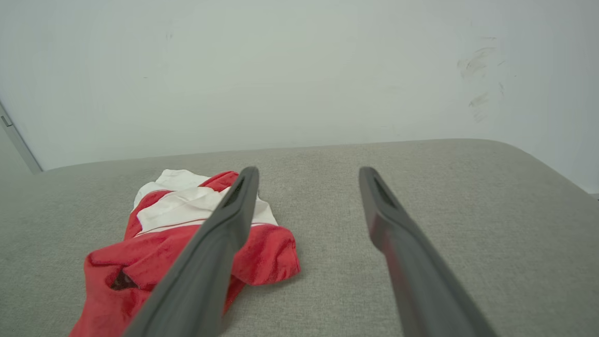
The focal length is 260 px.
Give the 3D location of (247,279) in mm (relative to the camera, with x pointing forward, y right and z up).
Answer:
(221, -45, -96)

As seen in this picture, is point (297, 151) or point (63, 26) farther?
point (63, 26)

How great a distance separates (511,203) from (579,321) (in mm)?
150

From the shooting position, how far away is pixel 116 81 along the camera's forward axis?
67.3 centimetres

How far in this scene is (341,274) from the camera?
242 mm

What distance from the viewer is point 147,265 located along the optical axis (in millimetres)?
200

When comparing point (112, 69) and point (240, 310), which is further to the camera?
point (112, 69)

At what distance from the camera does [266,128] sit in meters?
0.697

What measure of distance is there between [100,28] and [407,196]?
80.6cm

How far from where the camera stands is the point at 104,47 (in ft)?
2.076

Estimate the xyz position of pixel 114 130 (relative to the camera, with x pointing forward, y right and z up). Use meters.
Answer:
(0.747, -0.552, 0.113)

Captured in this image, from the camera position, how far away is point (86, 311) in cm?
18.5

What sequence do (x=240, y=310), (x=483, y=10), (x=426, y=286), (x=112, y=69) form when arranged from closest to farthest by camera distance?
1. (x=426, y=286)
2. (x=240, y=310)
3. (x=483, y=10)
4. (x=112, y=69)

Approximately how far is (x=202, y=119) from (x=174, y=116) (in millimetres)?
81

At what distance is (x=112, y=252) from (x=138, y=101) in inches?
24.51

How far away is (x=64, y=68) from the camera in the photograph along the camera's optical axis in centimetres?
66.9

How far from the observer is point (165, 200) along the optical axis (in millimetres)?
299

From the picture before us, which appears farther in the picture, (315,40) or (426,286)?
(315,40)

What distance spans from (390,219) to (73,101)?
95.5 centimetres

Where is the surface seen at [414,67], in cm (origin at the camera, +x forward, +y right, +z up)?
(58.7, 27.8, 24.5)

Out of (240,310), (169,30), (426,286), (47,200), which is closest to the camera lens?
(426,286)

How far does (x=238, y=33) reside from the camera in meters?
0.589

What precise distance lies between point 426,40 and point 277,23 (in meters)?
0.346
